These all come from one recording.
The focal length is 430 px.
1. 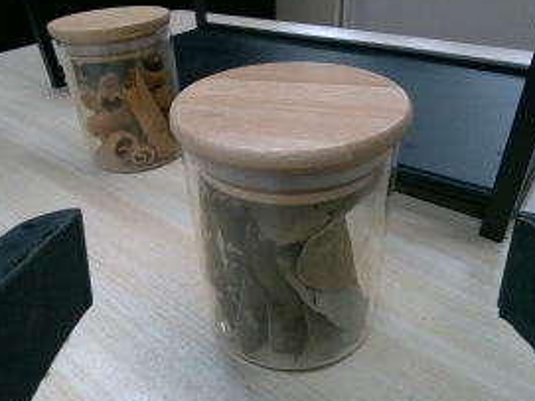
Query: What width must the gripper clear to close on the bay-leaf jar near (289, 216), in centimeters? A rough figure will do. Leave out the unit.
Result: 6
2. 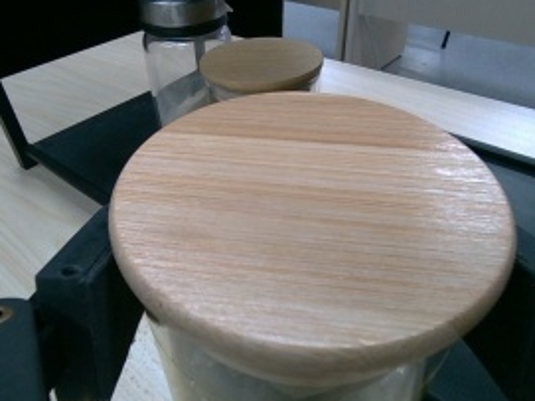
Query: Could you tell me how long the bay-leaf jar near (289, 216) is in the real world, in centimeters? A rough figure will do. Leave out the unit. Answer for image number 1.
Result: 10
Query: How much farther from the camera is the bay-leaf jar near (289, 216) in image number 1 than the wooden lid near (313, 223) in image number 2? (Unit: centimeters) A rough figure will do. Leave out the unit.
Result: 4
